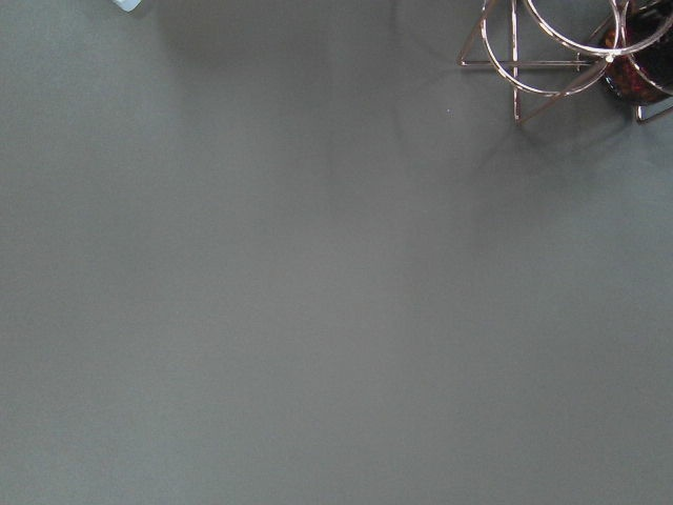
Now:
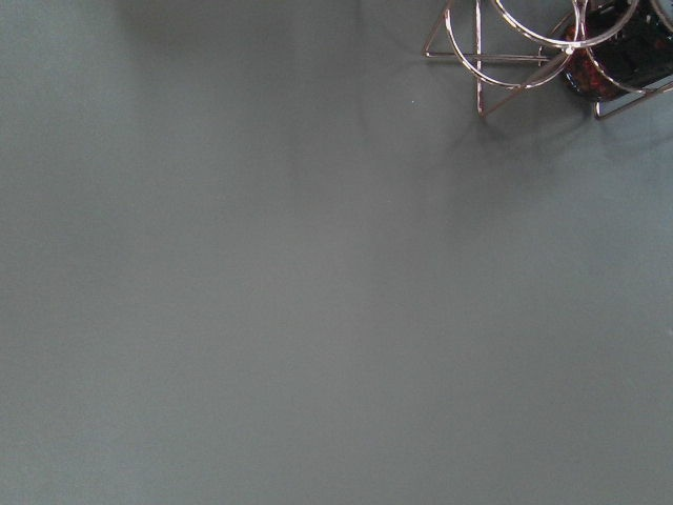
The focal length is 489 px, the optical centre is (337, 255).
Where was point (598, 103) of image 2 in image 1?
[640, 107]
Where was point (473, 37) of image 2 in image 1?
[509, 44]
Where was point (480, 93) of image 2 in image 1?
[516, 100]
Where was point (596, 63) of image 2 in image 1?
[637, 67]
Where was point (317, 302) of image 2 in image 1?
[355, 311]
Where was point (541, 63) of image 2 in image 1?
[579, 68]
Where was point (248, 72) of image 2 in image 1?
[285, 86]
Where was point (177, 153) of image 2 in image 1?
[218, 167]
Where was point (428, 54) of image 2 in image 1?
[463, 62]
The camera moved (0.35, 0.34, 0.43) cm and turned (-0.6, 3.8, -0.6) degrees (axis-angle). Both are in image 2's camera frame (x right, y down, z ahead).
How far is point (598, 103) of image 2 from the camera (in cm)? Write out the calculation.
Match in image 1: (640, 107)
Lens distortion: small
With the camera's turn undone = (640, 107) rotated by (0.6, -3.8, 0.6) degrees = (599, 110)
Disparity in y = 110 - 103 = 7 px, too small to triangulate
Depth ~ 36.4 cm
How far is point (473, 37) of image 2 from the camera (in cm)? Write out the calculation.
Match in image 1: (509, 44)
Lens distortion: small
With the camera's turn undone = (509, 44) rotated by (0.6, -3.8, 0.6) degrees = (476, 44)
Disparity in y = 44 - 37 = 7 px, too small to triangulate
Depth ~ 35.9 cm
